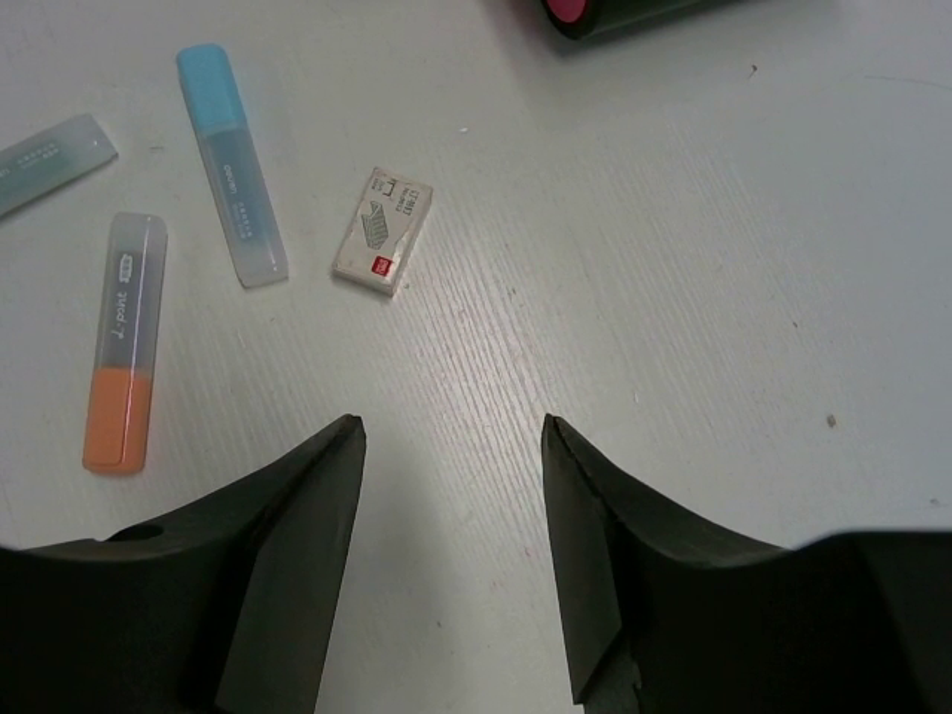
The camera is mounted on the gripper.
What is the longest measurement of the white block?
[1] 56 mm
[2] 87 mm
[1]
How far should the jaws open to grab the white block?
[1] 192 mm
[2] 30 mm
[3] 55 mm
[4] 103 mm
[2]
distance camera the white block
[1] 487 mm
[2] 276 mm
[2]
